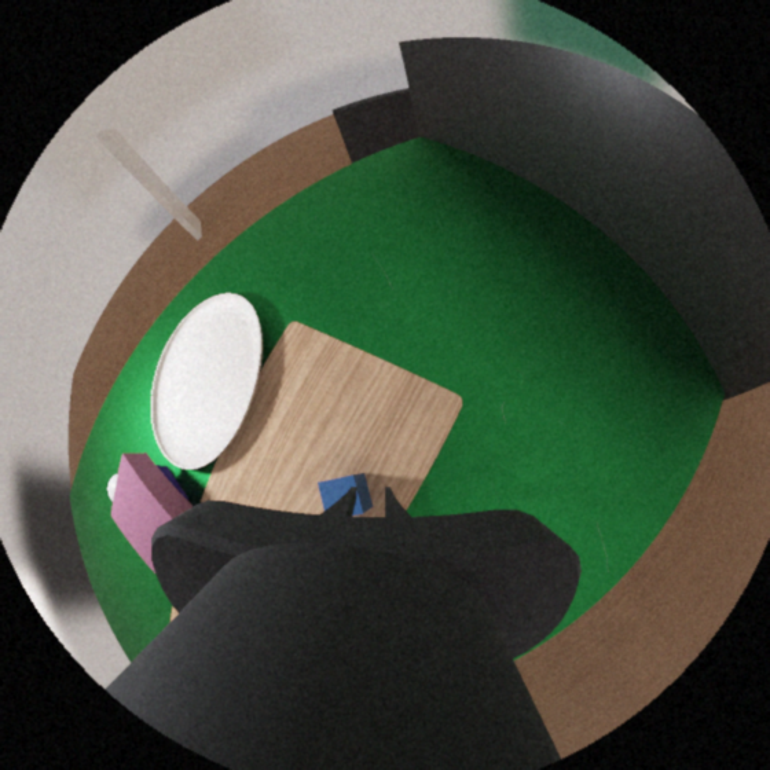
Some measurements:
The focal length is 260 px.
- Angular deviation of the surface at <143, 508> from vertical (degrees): 77
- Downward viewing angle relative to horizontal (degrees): 70
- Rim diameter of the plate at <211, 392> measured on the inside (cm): 24
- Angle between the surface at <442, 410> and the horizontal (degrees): 0
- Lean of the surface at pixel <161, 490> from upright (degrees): 0
